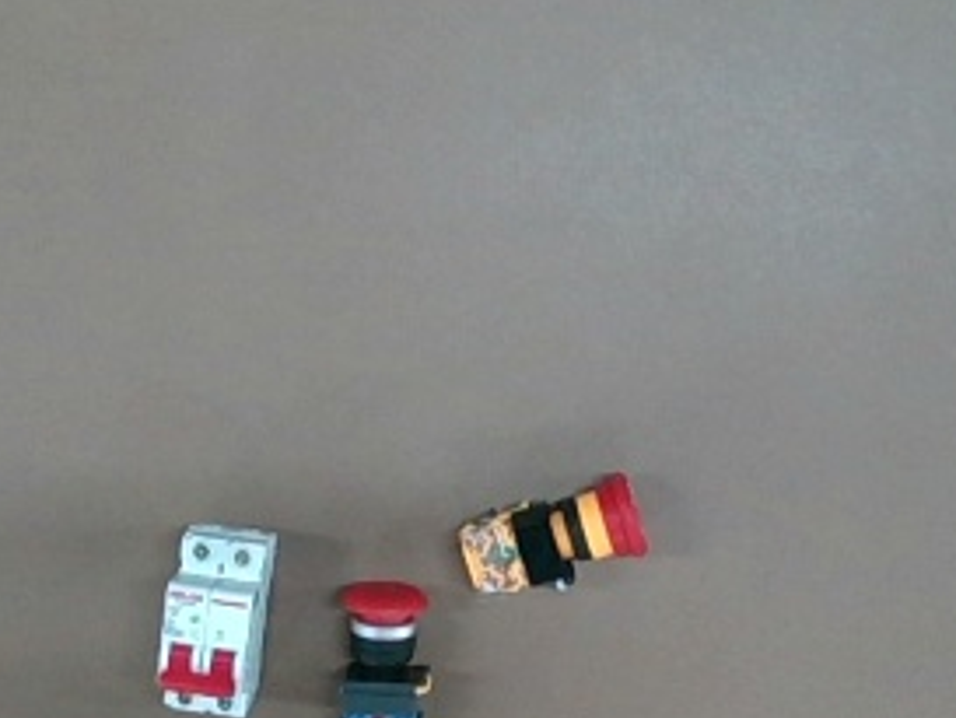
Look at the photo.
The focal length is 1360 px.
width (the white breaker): 41 mm
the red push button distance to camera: 595 mm
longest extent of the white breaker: 79 mm
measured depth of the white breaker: 555 mm
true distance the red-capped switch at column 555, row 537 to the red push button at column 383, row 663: 94 mm
